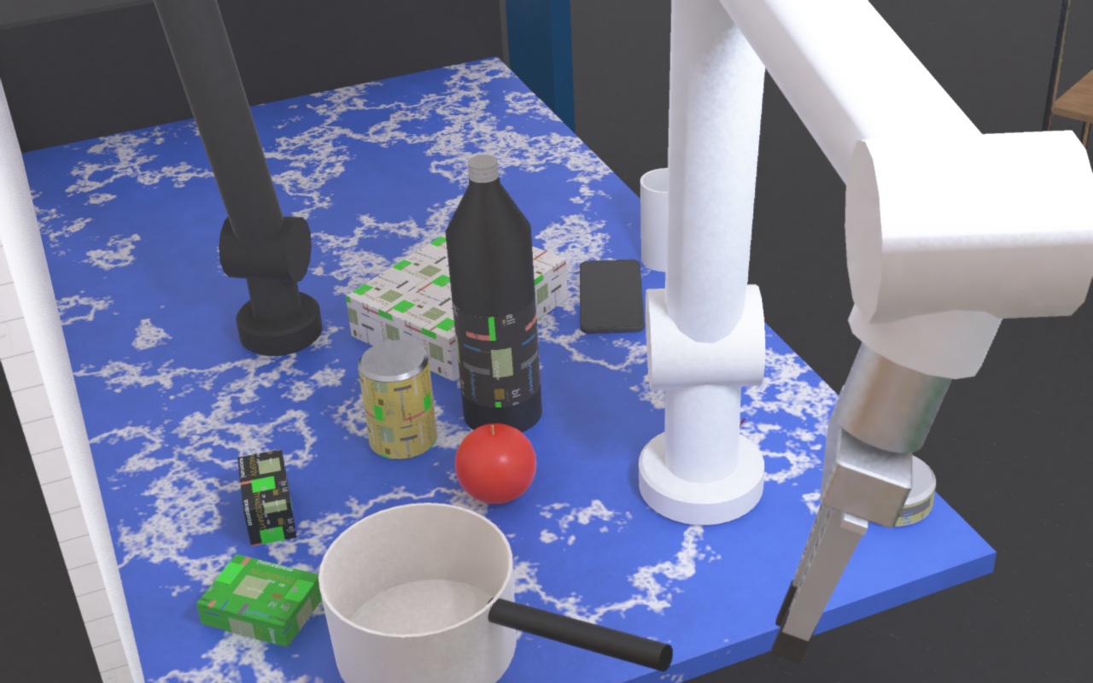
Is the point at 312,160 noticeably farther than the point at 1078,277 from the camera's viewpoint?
Yes

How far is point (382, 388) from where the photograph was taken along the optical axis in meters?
1.476

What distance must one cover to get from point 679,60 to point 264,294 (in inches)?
28.89

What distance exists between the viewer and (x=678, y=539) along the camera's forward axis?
1407 millimetres

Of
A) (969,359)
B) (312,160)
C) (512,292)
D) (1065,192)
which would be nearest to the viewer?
(1065,192)

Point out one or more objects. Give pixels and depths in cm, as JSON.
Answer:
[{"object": "box", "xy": [260, 600], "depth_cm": 132.4}]

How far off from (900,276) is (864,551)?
28.57 inches

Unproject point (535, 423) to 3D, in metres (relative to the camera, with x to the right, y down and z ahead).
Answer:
(-0.012, 0.090, 1.573)

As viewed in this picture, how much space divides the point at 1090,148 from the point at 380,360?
2440 mm

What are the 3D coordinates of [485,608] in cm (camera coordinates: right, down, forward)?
(-5.1, 22.5, 120.8)

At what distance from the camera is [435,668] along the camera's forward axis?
1211 millimetres

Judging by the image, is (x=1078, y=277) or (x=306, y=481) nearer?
(x=1078, y=277)

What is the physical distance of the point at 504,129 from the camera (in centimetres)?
219.4

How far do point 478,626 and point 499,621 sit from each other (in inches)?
0.71

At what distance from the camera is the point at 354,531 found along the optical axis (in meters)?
1.305

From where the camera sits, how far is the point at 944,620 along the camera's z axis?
7.059 ft

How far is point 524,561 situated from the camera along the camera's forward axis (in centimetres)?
139.3

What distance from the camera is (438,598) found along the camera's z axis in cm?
135.0
